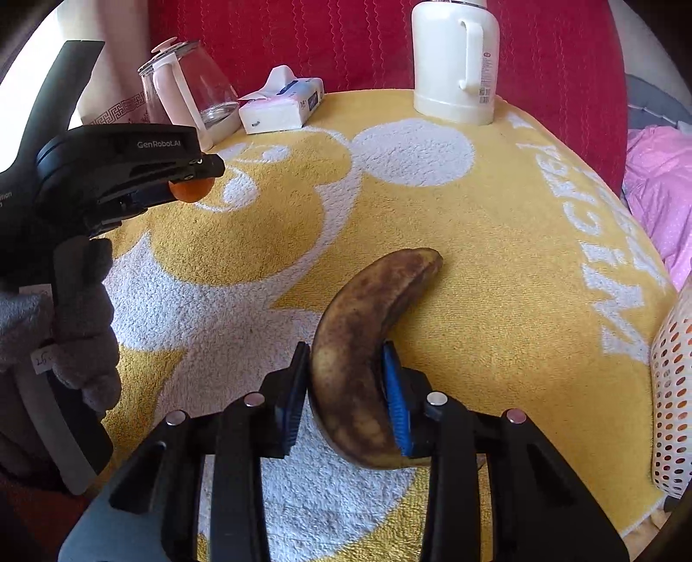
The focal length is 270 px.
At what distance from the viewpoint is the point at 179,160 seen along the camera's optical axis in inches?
3.77

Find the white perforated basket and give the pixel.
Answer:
(674, 389)

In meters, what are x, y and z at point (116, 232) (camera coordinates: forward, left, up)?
(0.232, 0.274, 0.062)

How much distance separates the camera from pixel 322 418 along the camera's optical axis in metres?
0.094

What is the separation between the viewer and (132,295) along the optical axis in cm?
17.4

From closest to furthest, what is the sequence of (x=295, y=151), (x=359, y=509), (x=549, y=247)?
(x=359, y=509), (x=549, y=247), (x=295, y=151)

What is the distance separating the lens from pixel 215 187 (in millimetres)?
242

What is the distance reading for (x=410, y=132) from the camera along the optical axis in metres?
0.261

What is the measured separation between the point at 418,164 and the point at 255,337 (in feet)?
0.662

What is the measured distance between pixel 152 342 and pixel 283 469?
123 mm

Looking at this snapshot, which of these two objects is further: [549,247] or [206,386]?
[549,247]

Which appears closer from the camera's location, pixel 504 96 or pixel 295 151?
pixel 295 151

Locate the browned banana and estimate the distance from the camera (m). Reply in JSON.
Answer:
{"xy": [363, 346], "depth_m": 0.108}

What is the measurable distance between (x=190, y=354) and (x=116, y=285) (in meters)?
0.136

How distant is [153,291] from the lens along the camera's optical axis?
0.573ft

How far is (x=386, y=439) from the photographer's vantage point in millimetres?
86

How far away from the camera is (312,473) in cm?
9.6

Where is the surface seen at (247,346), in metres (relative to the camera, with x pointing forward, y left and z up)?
(0.139, 0.053, -0.036)

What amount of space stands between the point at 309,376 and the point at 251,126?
355 millimetres
